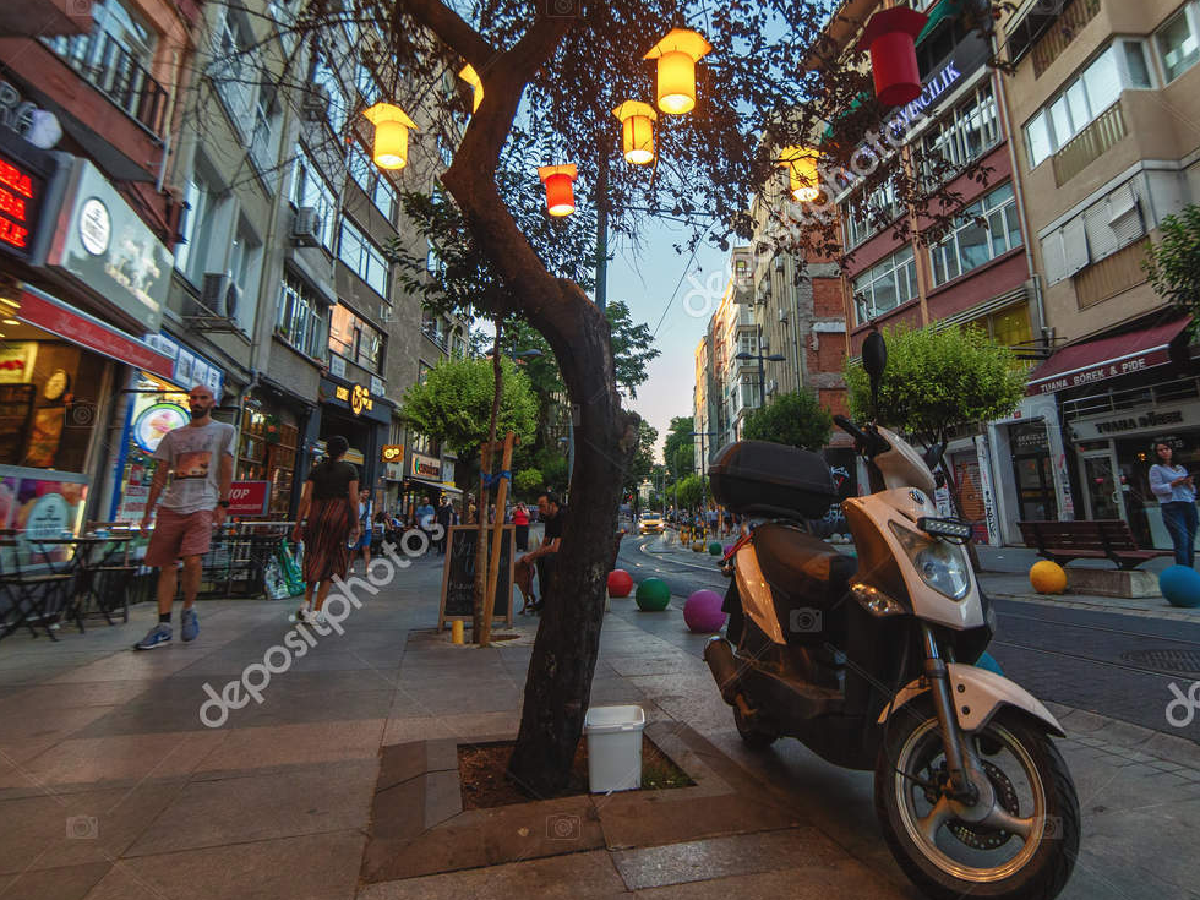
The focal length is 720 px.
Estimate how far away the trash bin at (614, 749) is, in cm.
280.5
